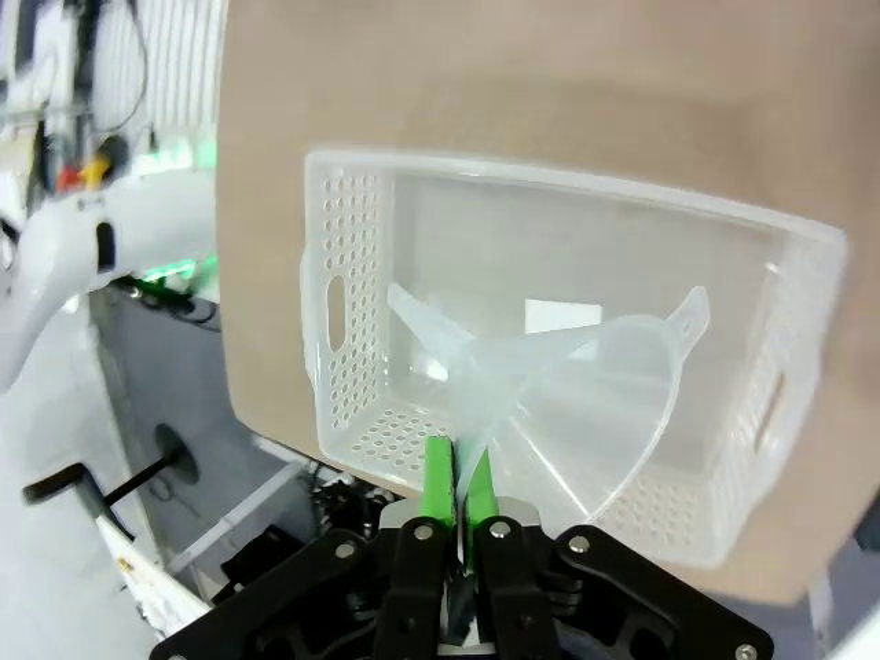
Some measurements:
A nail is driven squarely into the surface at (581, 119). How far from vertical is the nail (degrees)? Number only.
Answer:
0
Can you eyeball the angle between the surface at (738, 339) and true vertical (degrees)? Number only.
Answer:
89
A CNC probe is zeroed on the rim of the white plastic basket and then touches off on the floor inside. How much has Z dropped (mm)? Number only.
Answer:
75
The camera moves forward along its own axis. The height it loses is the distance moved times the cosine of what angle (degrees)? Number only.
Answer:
33
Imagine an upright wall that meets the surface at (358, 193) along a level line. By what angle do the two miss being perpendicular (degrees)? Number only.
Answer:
87
